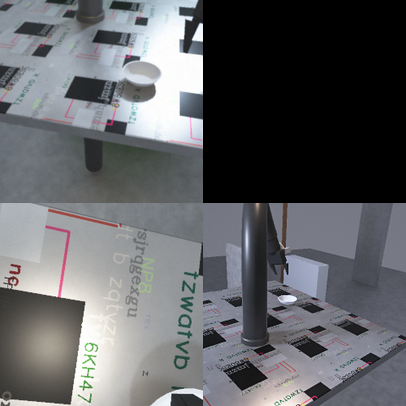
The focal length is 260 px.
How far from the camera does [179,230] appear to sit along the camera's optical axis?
3.855 ft

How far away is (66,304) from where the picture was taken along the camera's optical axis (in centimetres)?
19.2

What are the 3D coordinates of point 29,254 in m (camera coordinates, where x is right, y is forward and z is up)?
(-0.052, 0.187, 0.036)

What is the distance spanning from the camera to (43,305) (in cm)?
18.7

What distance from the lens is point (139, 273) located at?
21.1 centimetres

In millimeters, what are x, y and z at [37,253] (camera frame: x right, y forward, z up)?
(-46, 189, 37)

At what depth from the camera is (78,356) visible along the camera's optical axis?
0.192 meters

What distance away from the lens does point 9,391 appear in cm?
17.6

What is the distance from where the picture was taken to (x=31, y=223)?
18.9cm

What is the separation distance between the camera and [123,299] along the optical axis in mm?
206

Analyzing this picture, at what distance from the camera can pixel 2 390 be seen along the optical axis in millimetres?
174

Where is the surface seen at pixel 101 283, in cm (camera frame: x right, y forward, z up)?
(-0.1, 20.1, 1.6)
